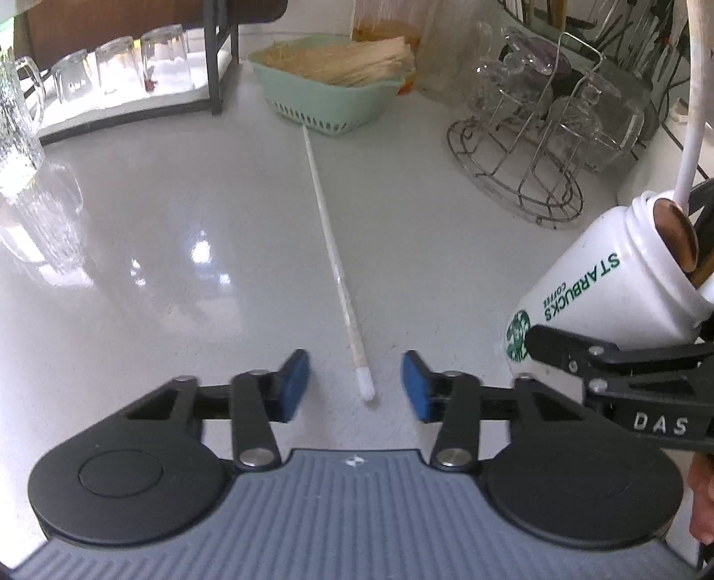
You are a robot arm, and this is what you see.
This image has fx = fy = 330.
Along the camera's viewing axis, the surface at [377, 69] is 0.25 meters out.
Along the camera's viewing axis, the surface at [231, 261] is 0.21 meters out.
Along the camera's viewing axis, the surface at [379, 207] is 0.25 meters out.
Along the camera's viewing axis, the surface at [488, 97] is 0.27 meters out.
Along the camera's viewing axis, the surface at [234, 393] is 0.09 meters out.
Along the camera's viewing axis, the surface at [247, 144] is 0.28 meters out.
